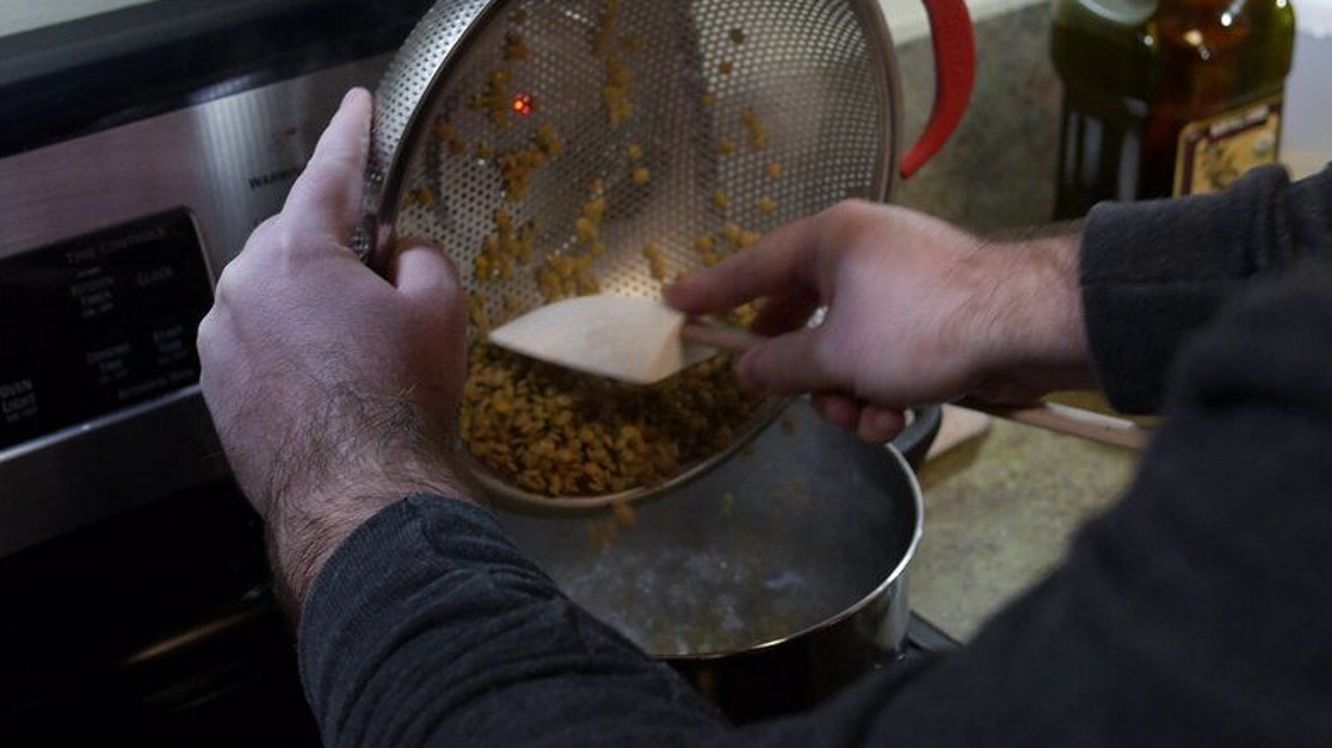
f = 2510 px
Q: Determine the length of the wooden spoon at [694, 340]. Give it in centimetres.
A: 29.4 cm.
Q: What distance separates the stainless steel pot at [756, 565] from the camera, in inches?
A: 51.3 in.
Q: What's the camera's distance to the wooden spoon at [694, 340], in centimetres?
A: 116.7 cm.
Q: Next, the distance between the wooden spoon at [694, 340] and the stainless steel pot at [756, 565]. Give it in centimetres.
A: 18.3 cm.
